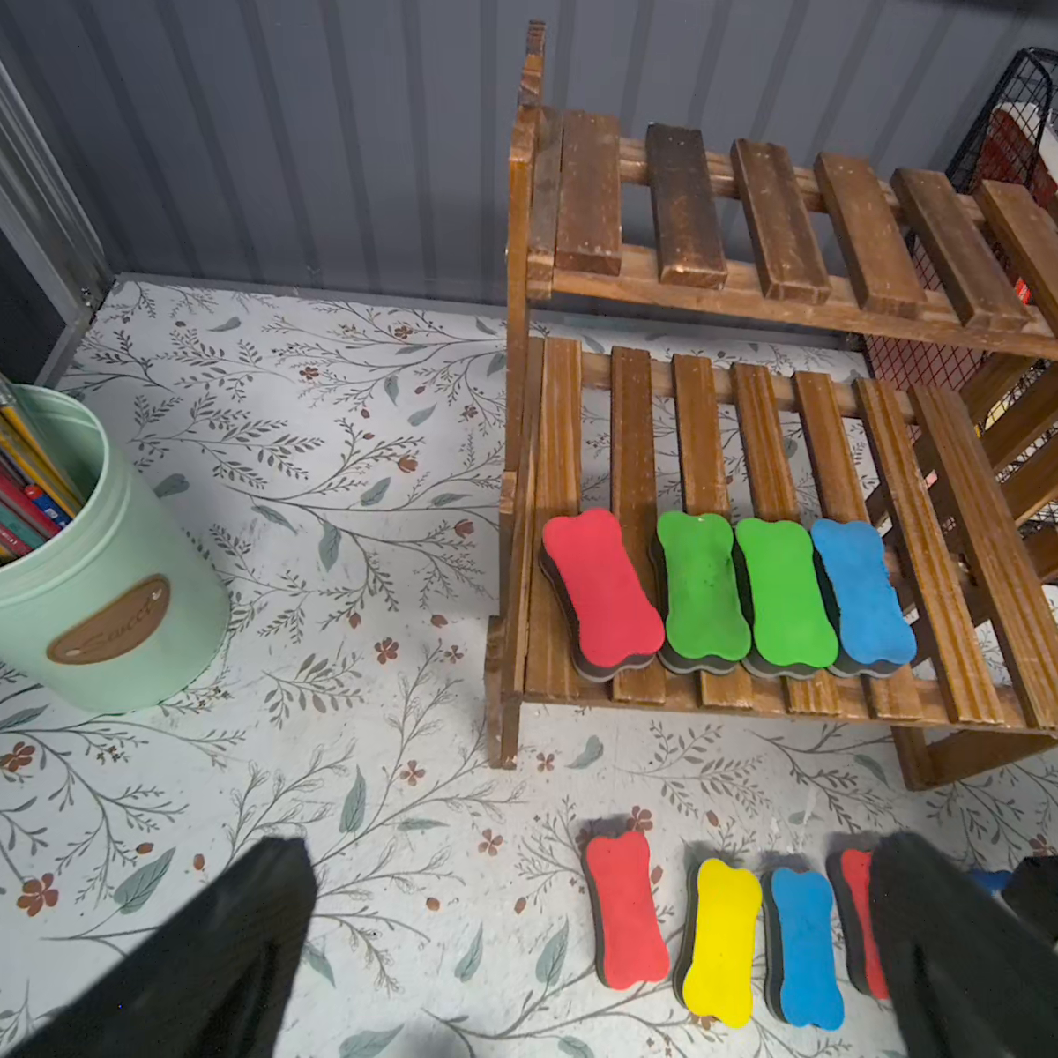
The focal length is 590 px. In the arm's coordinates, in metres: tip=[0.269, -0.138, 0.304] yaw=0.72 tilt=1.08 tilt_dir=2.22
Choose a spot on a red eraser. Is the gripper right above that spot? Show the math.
Red eraser: at (600, 591)
Where the gripper would land: (512, 937)
Offset right in the picture: about 0.025 m
Offset up in the picture: about 0.114 m
Picture right, in the arm's axes = (cos(yaw), sin(yaw)) = (cos(0.72), sin(0.72)) = (0.752, 0.659)
Picture up, in the arm's axes = (-sin(yaw), cos(yaw)) = (-0.659, 0.752)
Move = offset right * picture right + offset up * picture up = 0.025 * (0.752, 0.659) + 0.114 * (-0.659, 0.752) = (-0.056, 0.102) m
New position = tip + move = (0.269, -0.138) + (-0.056, 0.102) = (0.213, -0.036) m
Distance to move = sqrt((-0.056)^2 + 0.102^2) = 0.116 m
Lined up (within 0.02 m)? 0.116 >= 0.02, so no
